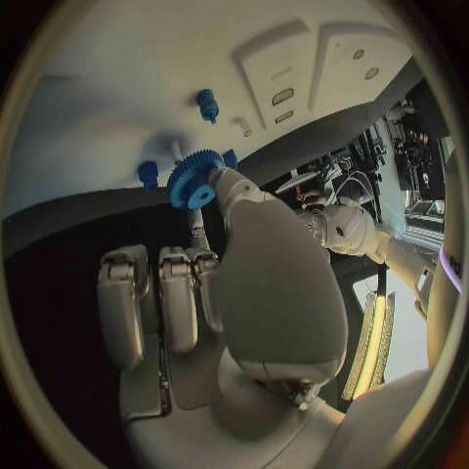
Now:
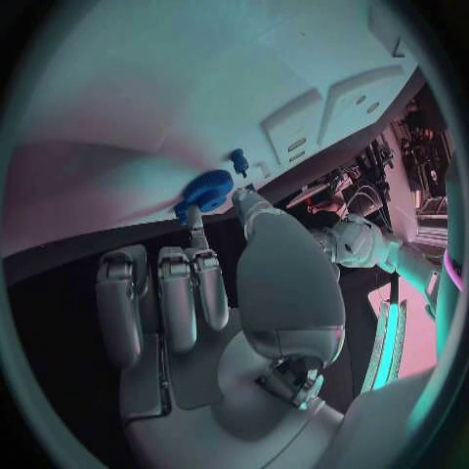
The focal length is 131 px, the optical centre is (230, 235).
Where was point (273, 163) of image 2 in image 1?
[254, 120]
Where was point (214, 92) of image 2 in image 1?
out of view
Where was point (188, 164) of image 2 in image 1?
[142, 106]
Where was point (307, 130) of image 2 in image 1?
[295, 76]
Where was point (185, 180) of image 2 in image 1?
[145, 131]
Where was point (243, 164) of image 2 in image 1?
[211, 106]
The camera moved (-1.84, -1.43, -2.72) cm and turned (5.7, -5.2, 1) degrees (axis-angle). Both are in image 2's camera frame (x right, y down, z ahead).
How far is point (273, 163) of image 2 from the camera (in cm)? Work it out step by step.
Match in image 1: (254, 120)
Lens distortion: too large to triangulate
Depth by eye ≈ 17.0 cm
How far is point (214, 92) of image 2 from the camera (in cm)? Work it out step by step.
Match in image 1: out of view, so can't triangulate
Depth by eye ≈ 4.9 cm
